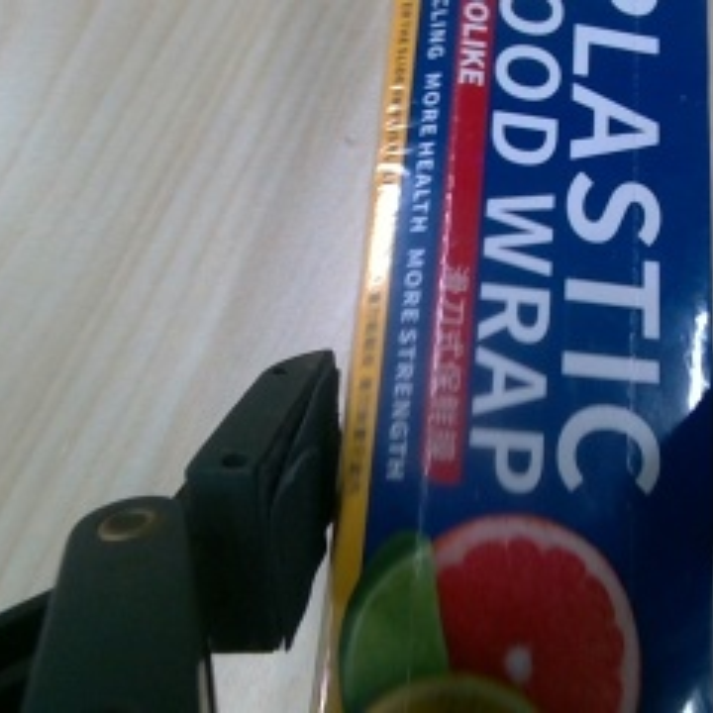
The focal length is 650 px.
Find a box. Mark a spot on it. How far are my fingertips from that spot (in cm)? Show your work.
Where the fingertips would meet: at (503, 399), depth ~ 11.4 cm
Box: at (524, 554), depth ~ 7.6 cm
Ahead = object depth - fingertip depth = 7.6 - 11.4 = -3.8 cm
Right of the fingertips ~ -0.1 cm
Down from the fingertips ~ 1.6 cm
Distance = sqrt(ahead**2 + right**2 + down**2) = sqrt((-3.8)**2 + (-0.1)**2 + 1.6**2) = 4.1 cm
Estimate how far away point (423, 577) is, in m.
0.075
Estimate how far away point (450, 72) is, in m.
0.091
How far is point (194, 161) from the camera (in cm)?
14.7
